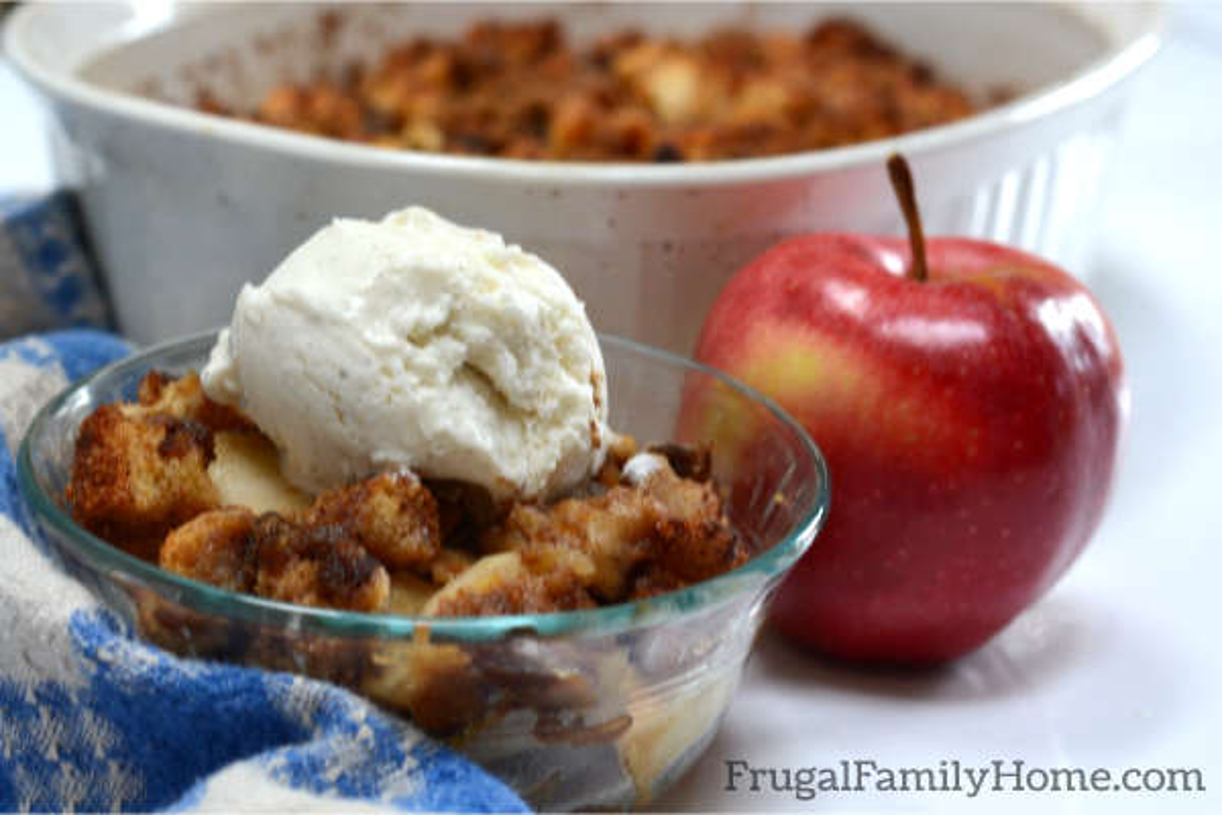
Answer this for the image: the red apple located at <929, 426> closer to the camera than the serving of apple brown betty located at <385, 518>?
no
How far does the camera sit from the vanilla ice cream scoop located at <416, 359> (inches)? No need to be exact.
14 inches
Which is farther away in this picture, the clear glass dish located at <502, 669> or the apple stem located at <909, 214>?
the apple stem
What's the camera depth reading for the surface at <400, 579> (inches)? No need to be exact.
14 inches
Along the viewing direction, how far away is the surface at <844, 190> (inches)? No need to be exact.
18 inches
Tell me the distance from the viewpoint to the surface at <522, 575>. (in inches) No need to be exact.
13 inches
